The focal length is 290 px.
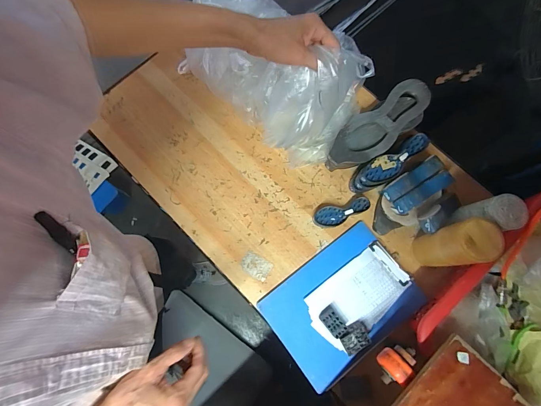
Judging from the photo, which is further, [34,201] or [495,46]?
[495,46]

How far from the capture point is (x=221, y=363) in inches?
49.40

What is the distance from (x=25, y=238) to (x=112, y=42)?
0.852ft

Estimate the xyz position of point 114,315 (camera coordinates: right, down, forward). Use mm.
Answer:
(-180, 130, 340)

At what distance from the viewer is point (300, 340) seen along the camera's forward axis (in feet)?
2.129

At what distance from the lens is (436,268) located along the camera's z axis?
0.675m

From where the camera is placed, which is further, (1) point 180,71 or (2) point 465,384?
(1) point 180,71

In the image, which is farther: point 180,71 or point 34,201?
point 180,71

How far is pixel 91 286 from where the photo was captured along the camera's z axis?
0.289 metres

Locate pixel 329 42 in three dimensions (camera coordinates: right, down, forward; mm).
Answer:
(81, -221, 406)

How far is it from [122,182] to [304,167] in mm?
1031

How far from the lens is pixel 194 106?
787 millimetres

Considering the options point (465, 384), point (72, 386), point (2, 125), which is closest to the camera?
point (2, 125)

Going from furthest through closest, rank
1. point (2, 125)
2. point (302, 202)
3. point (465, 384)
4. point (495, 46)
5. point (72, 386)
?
point (495, 46) → point (302, 202) → point (465, 384) → point (72, 386) → point (2, 125)

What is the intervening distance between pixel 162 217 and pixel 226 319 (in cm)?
58.5

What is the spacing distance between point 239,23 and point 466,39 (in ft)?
4.787

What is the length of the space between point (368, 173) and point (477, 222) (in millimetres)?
223

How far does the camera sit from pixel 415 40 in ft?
4.749

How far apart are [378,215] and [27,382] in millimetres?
657

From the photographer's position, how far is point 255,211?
28.47 inches

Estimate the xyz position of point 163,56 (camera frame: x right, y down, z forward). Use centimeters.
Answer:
(-30.2, -41.3, 83.0)

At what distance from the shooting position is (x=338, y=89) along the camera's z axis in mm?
452

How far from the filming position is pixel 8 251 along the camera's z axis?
0.232 metres
